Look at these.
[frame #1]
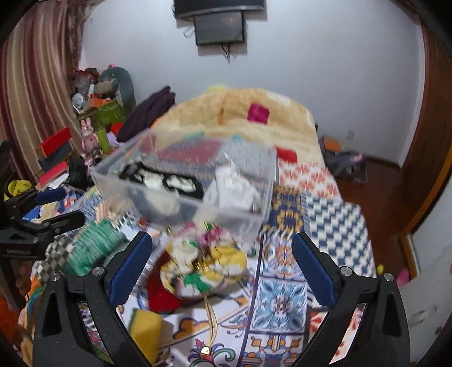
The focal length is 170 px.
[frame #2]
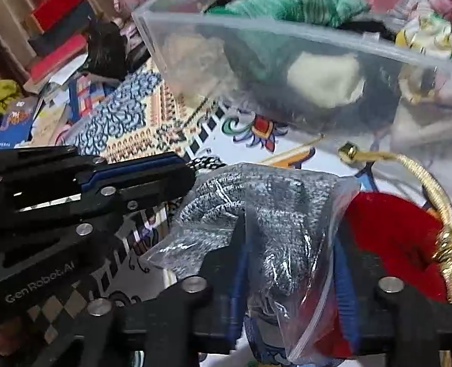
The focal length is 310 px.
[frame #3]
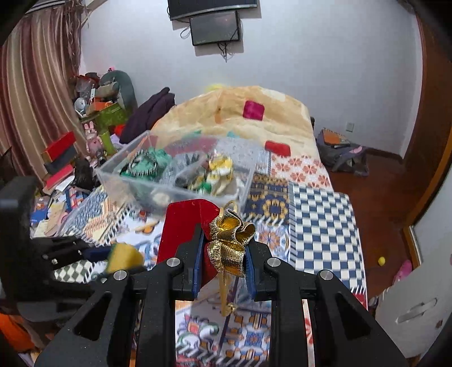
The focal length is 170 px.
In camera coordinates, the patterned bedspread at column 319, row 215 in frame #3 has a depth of 26.2 cm.
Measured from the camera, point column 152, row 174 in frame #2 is 15.1 cm away.
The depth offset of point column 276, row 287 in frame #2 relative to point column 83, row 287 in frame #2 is -6.8 cm.
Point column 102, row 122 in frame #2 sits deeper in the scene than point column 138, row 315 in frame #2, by 17.8 cm.
